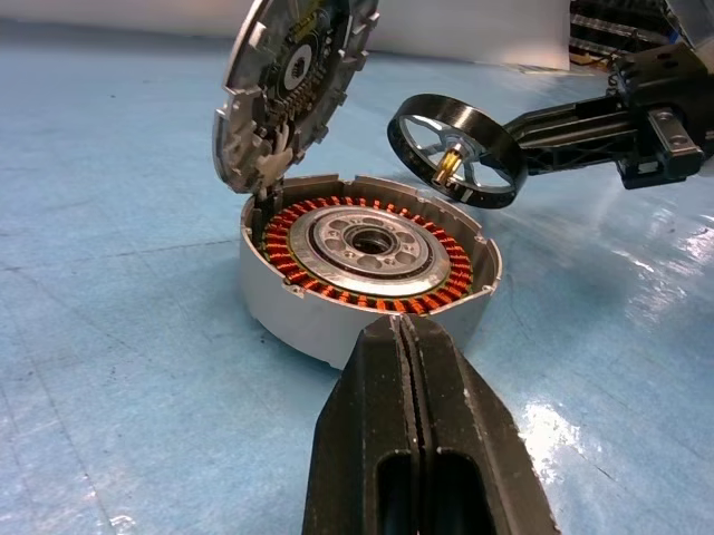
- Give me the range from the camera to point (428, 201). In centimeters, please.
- roughly 19.4cm
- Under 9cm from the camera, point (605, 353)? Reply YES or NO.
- NO
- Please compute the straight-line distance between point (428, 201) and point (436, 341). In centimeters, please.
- roughly 12.2cm
